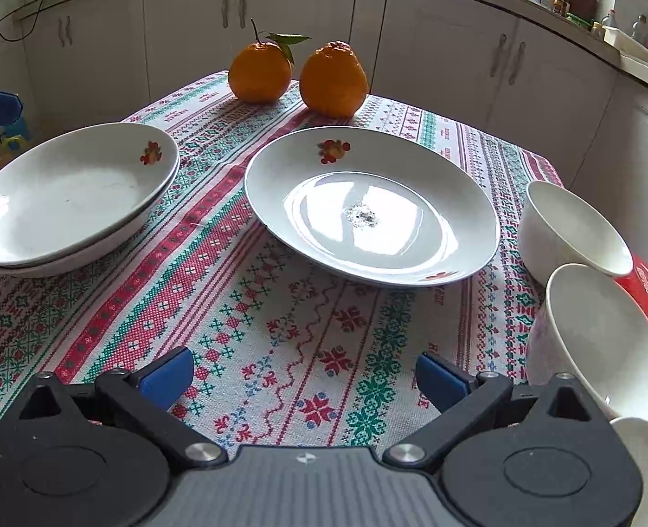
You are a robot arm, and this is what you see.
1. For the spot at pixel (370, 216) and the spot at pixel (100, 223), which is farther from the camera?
I'd go with the spot at pixel (370, 216).
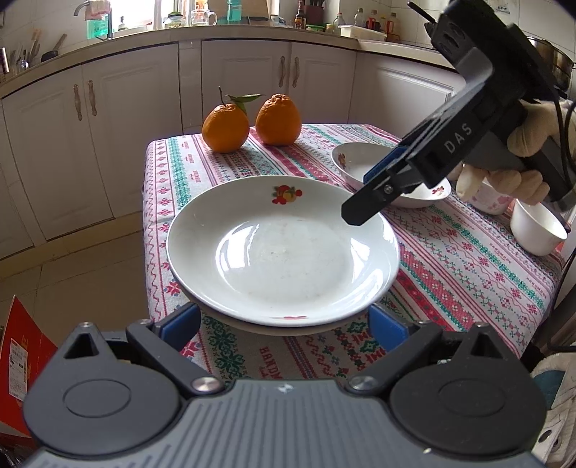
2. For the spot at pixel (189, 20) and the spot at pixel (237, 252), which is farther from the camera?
I'd go with the spot at pixel (189, 20).
